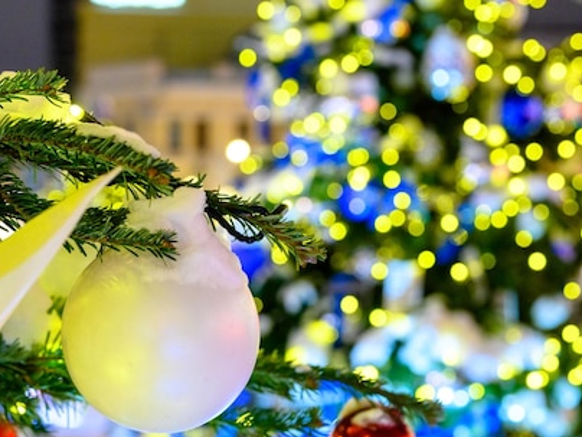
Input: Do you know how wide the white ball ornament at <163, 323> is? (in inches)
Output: 3 in
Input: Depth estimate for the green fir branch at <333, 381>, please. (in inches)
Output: 31 in
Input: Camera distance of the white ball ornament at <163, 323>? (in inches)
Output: 23 in
